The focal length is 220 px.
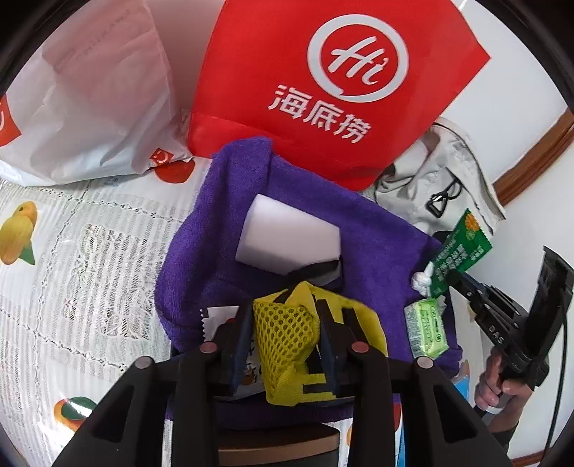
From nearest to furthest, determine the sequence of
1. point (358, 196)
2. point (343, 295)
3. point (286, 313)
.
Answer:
point (286, 313) < point (343, 295) < point (358, 196)

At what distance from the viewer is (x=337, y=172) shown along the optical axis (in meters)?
0.23

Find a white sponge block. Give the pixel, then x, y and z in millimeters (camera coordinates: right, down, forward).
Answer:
(287,240), at (3, -6, 162)

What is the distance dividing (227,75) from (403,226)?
261 mm

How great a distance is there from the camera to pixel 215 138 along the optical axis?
0.19 metres

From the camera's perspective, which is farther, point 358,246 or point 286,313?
point 358,246

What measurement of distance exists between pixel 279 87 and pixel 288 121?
36 millimetres

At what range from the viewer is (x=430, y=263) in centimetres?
24.0

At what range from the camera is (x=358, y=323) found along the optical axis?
0.14m

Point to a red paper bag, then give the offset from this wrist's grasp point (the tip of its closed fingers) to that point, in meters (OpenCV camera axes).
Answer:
[323, 89], offset (0.033, -0.166, 0.015)

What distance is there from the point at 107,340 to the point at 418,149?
14.84 inches

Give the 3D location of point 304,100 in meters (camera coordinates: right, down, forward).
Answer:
(0.017, -0.125, 0.154)

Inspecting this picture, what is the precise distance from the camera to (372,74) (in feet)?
0.41

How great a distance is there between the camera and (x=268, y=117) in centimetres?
17.0

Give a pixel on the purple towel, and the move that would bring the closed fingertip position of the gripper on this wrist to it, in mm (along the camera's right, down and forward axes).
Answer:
(222,230), offset (-46, -50, 34)

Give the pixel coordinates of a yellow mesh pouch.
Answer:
(287, 334)

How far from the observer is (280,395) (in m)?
0.08

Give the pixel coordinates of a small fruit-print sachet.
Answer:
[215, 316]

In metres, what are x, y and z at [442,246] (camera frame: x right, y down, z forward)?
(0.197, -0.004, 0.222)

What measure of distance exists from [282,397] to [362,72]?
0.720ft

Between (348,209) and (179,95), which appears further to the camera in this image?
(348,209)

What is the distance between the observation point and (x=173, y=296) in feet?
0.36

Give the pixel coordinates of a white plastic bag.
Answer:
(93, 93)
